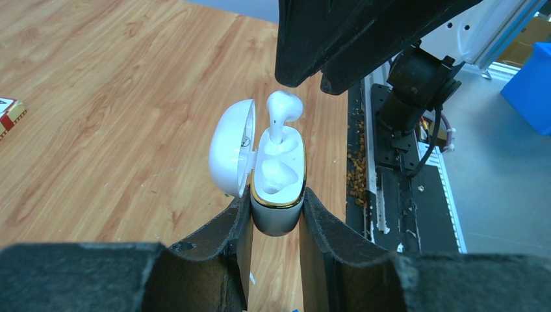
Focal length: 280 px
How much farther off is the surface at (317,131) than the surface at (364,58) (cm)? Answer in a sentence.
From the camera, the surface at (317,131) is more distant than the surface at (364,58) by 32 cm.

